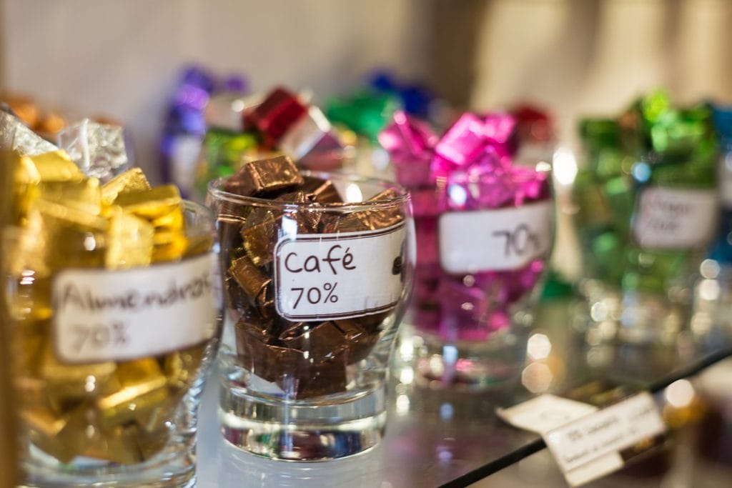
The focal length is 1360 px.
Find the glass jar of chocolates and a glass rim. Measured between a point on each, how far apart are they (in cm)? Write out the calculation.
Glass jar of chocolates: at (309, 306), depth ≈ 44.6 cm
Glass rim: at (312, 206), depth ≈ 44.7 cm
Difference across the image ≈ 3.3 cm
Depth difference = 44.7 − 44.6 = 0.1 cm
Straight-line distance = √(difference across the image² + depth difference²) = √(3.3² + 0.1²) = 3.3 cm
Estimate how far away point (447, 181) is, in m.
0.54
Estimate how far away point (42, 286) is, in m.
0.40
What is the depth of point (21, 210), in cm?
40.1
